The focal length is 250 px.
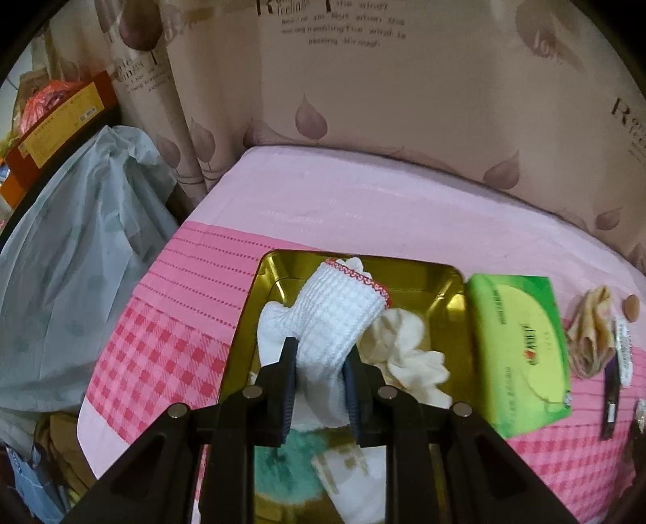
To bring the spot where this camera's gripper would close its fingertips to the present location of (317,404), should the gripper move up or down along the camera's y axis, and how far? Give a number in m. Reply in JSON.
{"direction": "down", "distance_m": 0.027}

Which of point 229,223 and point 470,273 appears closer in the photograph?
point 470,273

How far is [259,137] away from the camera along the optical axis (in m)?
0.410

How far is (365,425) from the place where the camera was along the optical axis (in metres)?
0.065

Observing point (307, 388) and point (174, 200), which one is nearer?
point (307, 388)

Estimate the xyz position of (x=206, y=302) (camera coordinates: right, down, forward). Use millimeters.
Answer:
(-121, 28, 245)

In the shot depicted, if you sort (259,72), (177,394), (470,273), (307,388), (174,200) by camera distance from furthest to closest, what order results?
(174,200), (259,72), (470,273), (177,394), (307,388)

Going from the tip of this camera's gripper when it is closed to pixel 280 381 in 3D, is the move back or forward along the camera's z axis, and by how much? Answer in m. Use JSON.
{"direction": "back", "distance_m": 0.045}

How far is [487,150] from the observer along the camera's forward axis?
0.268 m

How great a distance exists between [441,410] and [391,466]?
1.29 inches

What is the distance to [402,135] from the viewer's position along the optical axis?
0.980 feet

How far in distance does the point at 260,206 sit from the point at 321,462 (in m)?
0.297

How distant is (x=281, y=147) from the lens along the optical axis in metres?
0.402

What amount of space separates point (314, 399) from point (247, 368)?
9.5 centimetres

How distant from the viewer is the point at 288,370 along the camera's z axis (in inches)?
3.67

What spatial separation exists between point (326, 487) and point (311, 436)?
40mm

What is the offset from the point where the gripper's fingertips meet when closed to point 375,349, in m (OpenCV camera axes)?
(0.039, 0.014, 0.029)

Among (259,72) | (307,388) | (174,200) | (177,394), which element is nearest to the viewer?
(307,388)

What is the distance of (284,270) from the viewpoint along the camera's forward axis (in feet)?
0.746

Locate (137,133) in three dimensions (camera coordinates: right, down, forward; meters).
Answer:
(-0.506, -0.402, 0.462)

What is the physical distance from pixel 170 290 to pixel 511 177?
1.671 feet

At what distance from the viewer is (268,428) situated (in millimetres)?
64

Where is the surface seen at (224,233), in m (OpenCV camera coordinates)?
(-0.120, -0.055, 0.297)

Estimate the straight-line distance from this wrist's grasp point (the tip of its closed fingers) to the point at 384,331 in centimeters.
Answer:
5.4

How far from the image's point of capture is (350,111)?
0.298m

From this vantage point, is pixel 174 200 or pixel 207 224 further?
pixel 174 200

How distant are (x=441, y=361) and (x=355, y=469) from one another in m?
0.094
